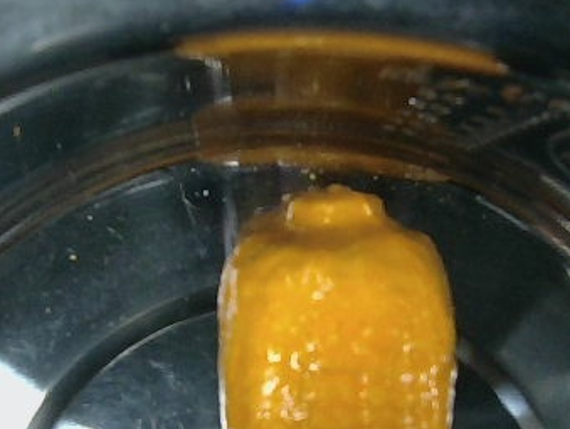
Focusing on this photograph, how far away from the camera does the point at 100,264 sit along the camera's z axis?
0.573 ft

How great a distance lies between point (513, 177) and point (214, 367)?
0.080 meters

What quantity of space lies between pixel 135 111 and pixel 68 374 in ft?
0.231

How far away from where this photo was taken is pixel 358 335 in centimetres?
12.3

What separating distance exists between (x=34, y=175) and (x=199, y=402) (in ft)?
0.222

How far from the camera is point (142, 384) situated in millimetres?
182

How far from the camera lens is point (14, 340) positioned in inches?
6.83

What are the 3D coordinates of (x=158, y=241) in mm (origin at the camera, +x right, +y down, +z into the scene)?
(-29, 6, 177)

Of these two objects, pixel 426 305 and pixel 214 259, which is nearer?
pixel 426 305

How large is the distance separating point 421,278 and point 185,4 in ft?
0.192

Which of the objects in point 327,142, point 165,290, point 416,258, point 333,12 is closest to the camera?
point 333,12

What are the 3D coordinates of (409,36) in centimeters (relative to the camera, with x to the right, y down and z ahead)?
(1.8, -2.5, 11.3)

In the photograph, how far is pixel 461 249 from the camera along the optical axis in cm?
17.8

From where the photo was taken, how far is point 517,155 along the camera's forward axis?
154mm

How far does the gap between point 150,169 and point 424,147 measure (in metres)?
0.058

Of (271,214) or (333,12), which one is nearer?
(333,12)

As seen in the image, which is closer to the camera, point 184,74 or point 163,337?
point 184,74

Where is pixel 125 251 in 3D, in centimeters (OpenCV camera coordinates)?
(-3.6, 0.8, 17.6)

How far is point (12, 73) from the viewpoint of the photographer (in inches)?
4.33

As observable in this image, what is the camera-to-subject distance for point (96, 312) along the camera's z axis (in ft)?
0.586

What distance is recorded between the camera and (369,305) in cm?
12.5

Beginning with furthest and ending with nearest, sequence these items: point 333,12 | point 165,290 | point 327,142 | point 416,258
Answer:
point 165,290 > point 327,142 > point 416,258 > point 333,12

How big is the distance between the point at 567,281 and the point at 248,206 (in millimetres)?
74
